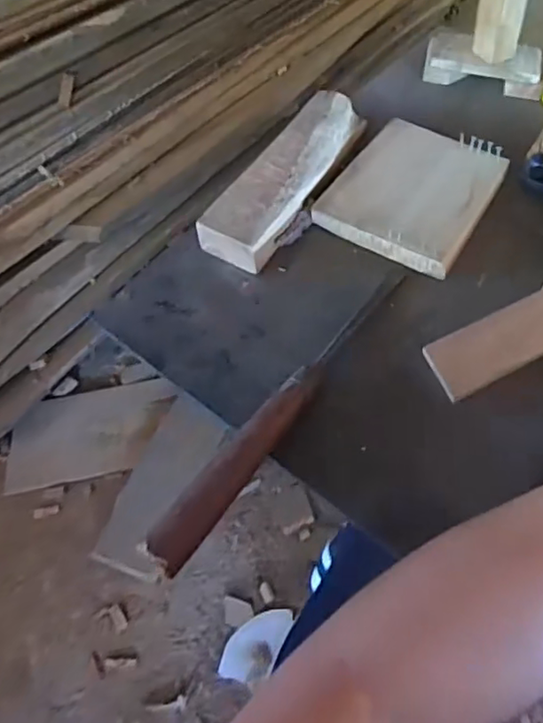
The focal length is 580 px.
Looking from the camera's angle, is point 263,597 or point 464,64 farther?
point 263,597

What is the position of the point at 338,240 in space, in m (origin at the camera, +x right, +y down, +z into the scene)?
(0.066, -0.121, 0.553)

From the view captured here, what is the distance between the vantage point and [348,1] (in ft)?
4.76

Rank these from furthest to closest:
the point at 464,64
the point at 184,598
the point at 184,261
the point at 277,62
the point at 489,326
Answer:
the point at 277,62 > the point at 184,598 > the point at 464,64 > the point at 184,261 > the point at 489,326

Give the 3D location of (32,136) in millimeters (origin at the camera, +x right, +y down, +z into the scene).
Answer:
(-488, -464, 1155)

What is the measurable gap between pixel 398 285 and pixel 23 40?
40.25 inches

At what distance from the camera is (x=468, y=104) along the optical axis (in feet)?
2.08

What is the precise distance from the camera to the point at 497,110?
0.62 m

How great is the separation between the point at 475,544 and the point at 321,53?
4.818 feet

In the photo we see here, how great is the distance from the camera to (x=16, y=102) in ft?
3.71

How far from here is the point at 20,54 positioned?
1.11 metres

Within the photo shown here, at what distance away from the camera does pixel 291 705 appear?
0.34m

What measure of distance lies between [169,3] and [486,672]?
133.7cm

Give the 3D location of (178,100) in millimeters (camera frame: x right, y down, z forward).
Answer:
(-224, -618, 1282)

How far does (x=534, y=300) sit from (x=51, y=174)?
103.1 cm

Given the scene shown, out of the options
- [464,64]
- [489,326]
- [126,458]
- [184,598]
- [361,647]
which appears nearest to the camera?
[361,647]

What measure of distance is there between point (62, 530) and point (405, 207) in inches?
36.24

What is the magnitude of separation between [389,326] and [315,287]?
8.0cm

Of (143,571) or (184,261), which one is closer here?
(184,261)

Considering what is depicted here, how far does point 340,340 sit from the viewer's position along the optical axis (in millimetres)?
489

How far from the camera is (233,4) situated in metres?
1.28

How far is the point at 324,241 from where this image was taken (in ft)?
1.82

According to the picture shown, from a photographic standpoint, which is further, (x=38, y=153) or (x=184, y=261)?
(x=38, y=153)
